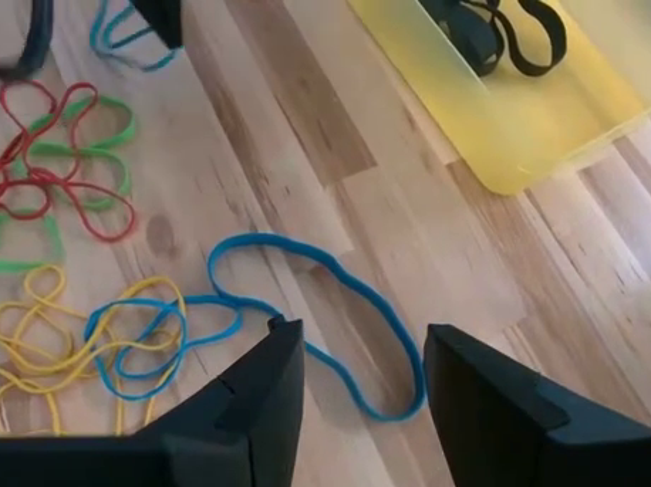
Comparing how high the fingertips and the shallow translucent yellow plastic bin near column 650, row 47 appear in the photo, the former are lower.
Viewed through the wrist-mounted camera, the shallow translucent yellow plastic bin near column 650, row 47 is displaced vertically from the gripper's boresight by 3.3 inches up.
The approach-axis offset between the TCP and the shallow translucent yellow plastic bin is 11.7 inches.
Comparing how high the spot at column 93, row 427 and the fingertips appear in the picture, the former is lower.
